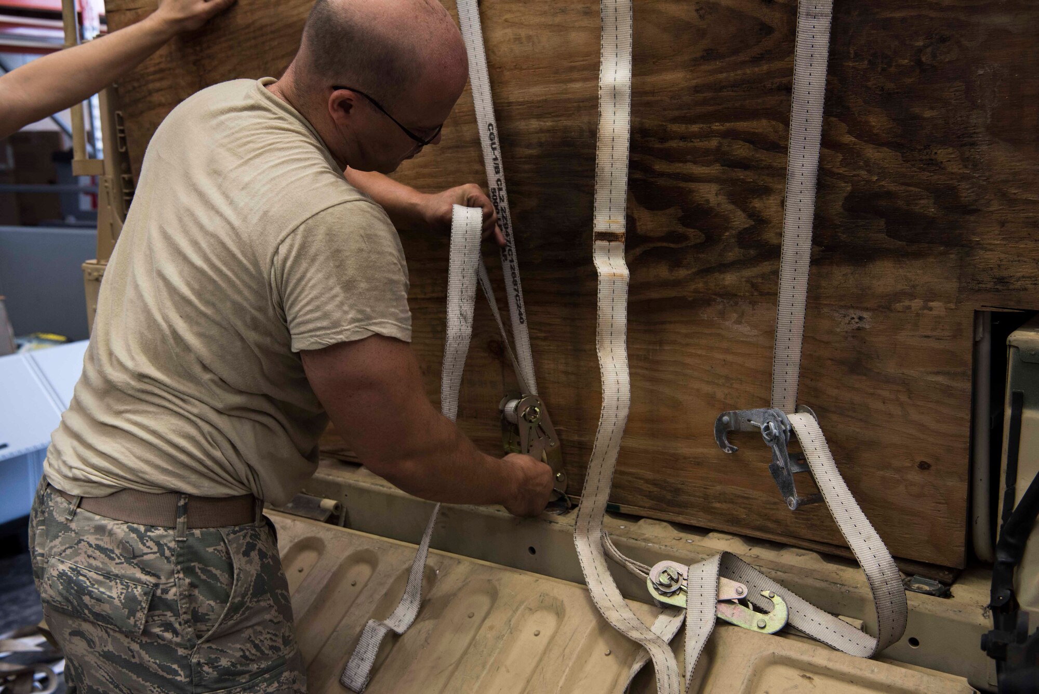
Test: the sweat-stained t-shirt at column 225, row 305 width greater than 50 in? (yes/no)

no

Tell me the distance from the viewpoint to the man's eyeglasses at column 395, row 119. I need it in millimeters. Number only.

1481

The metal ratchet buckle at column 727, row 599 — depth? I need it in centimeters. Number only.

159.7

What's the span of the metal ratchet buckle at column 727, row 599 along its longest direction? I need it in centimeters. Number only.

20.4

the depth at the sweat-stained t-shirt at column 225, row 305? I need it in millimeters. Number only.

1461

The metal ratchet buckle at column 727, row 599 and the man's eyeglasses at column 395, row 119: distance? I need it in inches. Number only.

31.8

